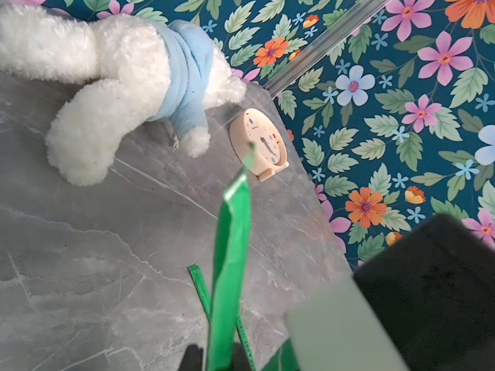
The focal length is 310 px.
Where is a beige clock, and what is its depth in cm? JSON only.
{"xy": [254, 129], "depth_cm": 60.1}
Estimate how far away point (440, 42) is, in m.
0.630
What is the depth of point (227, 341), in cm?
7.8
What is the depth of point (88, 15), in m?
0.459
